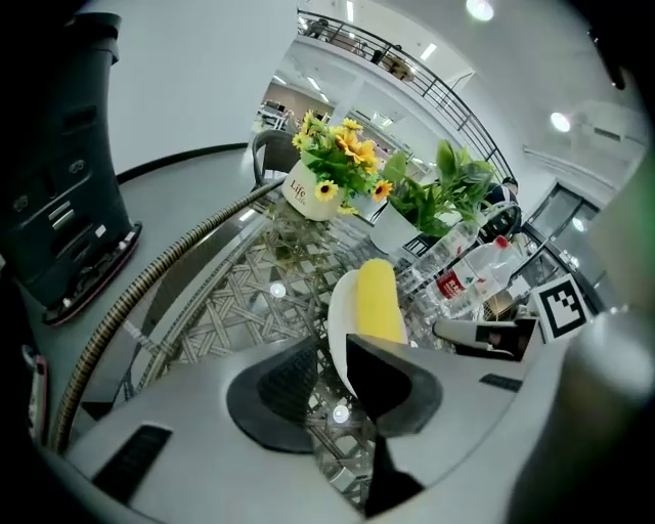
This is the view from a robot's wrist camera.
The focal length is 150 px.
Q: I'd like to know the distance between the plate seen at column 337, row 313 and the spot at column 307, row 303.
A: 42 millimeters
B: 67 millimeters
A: A
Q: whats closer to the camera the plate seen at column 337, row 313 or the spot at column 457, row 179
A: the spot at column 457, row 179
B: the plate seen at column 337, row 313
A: B
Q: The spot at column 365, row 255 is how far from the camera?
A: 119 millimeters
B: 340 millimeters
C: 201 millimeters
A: B
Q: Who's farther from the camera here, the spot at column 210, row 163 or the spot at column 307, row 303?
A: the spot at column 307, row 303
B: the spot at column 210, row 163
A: B
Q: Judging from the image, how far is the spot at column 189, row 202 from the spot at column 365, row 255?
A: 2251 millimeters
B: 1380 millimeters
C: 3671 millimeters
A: B
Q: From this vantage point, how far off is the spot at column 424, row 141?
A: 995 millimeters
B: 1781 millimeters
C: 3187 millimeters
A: C
